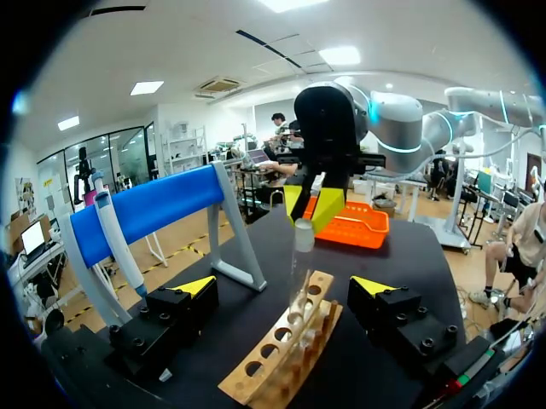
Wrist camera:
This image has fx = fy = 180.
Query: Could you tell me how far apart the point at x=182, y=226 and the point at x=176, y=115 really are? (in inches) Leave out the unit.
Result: 130.0
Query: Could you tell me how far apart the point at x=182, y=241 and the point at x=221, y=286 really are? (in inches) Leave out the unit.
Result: 78.9
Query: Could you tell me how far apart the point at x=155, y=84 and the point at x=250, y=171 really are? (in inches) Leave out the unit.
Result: 107.2
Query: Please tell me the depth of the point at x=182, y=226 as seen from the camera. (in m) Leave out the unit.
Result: 2.475
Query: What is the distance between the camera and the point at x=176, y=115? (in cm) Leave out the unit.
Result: 369.4
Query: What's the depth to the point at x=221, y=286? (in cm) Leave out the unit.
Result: 38.0
